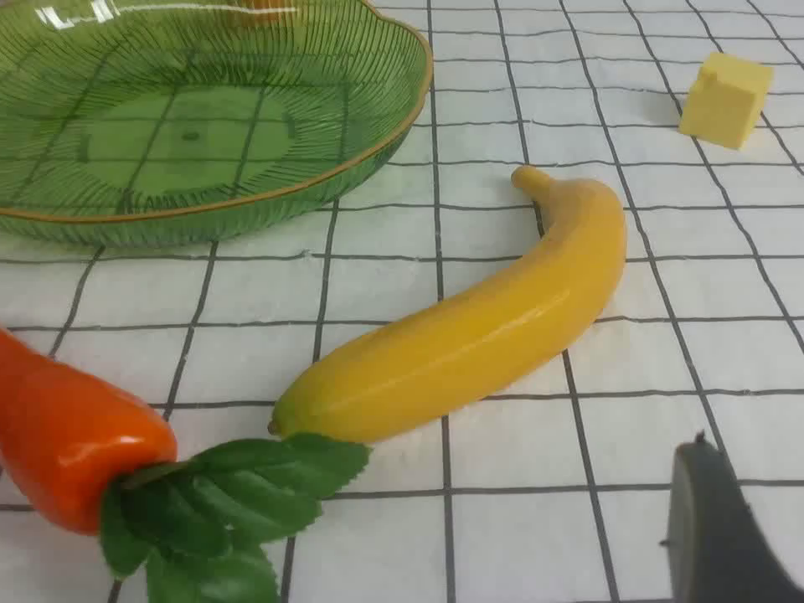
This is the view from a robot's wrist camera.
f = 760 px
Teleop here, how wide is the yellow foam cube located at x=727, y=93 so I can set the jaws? 3.8 centimetres
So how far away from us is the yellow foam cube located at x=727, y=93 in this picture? 40.0 centimetres
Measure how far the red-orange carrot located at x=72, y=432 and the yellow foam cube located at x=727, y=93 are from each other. 34.0 centimetres
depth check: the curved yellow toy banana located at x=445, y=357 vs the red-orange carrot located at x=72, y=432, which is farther the curved yellow toy banana
